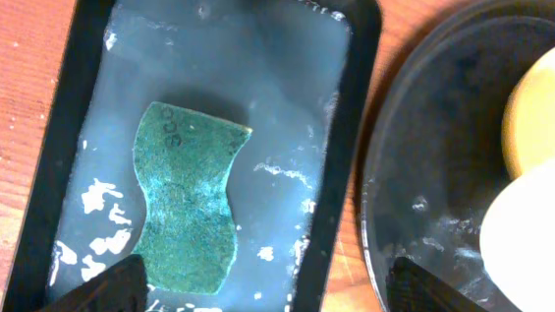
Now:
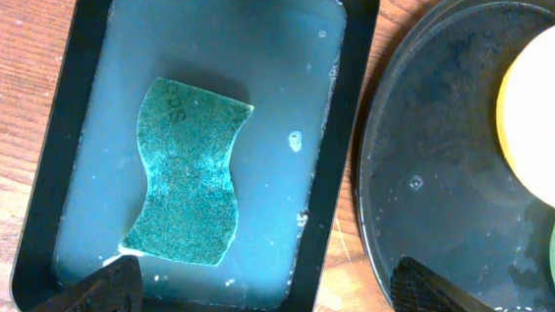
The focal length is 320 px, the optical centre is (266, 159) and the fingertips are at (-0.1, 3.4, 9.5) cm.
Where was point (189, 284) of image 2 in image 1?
out of view
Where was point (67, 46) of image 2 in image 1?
[61, 68]
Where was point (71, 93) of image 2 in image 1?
[65, 118]
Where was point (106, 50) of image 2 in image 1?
[103, 73]
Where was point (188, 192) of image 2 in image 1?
[185, 219]
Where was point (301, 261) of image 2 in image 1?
[301, 288]
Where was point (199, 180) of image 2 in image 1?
[196, 206]
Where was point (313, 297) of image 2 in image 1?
out of view
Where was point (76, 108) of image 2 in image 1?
[69, 133]
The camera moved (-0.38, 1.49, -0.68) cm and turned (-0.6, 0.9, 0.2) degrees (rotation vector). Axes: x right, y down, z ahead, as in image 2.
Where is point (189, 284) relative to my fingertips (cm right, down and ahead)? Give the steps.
In image 1: out of view, so can't triangulate
Depth by eye ≈ 23.8 cm
Right of the camera = (x - centre x) × depth / focal length = (189 - 266) × 23.8 / 320 = -5.7 cm
Down from the camera = (y - centre y) × depth / focal length = (284 - 159) × 23.8 / 320 = 9.3 cm
Offset = (right, down, depth) - fingertips = (-5.7, 9.3, 23.8) - (-0.1, 3.4, 9.5) = (-5.6, 5.9, 14.3) cm
If I closed now, would that point be between the fingertips? no
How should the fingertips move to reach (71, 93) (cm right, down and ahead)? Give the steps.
In image 1: (65, 118)
Lens distortion: small
Without the rotation = (65, 118) rotated by (0.6, -0.9, -0.2) degrees = (57, 115)
Disparity in y = 115 - 93 = 22 px
Pixels from centre = 115 - 159 = -44 px
Depth = (focal length × move down - pixels from centre × move ahead) / disparity = (320 × 1.49 - (-44) × (-0.68)) / 22 = (476.8 - 29.92) / 22 = 446.88 / 22 = 20.3 cm
Right of the camera = (x - centre x) × depth / focal length = (71 - 266) × 20.3 / 320 = -12.4 cm
Down from the camera = (y - centre y) × depth / focal length = (93 - 159) × 20.3 / 320 = -4.2 cm
Offset = (right, down, depth) - fingertips = (-12.4, -4.2, 20.3) - (-0.1, 3.4, 9.5) = (-12.3, -7.6, 10.8) cm
If I closed now, would that point be between the fingertips? no
